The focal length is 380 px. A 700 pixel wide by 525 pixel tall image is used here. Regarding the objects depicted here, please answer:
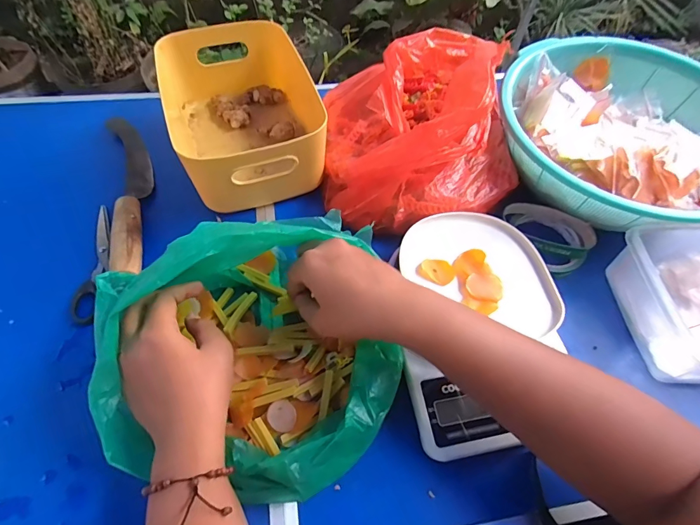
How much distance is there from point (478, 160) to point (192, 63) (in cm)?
39.9

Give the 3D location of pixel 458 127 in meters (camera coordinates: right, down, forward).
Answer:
(0.104, -0.130, 0.367)

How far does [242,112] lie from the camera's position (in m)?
0.53

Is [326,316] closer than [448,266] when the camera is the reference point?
Yes

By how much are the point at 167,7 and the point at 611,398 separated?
82.49 inches

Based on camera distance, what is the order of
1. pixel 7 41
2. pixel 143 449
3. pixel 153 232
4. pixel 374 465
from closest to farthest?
pixel 143 449, pixel 374 465, pixel 153 232, pixel 7 41

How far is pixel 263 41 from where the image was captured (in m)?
0.52

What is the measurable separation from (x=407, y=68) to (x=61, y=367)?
19.23 inches

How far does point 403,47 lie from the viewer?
0.46m

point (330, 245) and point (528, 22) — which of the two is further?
point (528, 22)

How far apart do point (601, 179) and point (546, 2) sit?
1208mm

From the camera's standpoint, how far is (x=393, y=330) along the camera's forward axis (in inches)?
11.36

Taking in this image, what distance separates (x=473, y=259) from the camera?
1.292ft

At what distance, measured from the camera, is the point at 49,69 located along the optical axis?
1297 mm

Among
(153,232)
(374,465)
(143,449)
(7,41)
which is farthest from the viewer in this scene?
(7,41)

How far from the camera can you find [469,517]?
12.28 inches

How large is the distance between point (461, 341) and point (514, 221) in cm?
26.2

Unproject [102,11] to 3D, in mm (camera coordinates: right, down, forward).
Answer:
(-777, -788, 1191)

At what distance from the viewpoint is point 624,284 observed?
1.403ft

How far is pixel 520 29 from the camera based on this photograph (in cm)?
144.0

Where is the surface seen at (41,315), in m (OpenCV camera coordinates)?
(-0.316, 0.054, 0.392)

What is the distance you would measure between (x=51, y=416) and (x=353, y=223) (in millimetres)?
339

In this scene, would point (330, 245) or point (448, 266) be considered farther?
point (448, 266)
